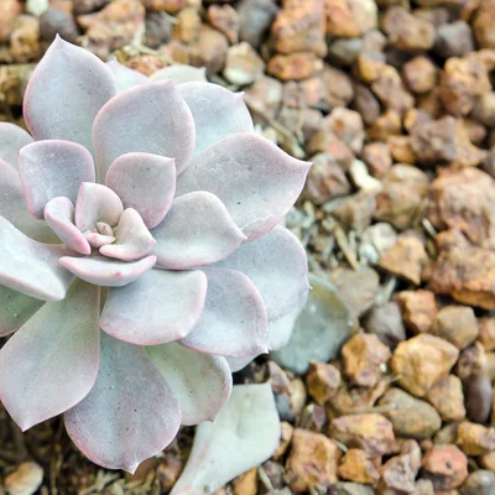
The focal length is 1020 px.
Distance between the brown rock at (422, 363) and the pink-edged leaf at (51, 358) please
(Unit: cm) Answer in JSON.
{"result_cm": 12.6}

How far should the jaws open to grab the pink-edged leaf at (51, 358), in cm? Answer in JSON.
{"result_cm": 2.5}

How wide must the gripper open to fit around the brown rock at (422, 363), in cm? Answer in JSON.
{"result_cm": 1.6}

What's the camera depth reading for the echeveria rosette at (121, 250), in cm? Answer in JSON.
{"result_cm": 26.9}

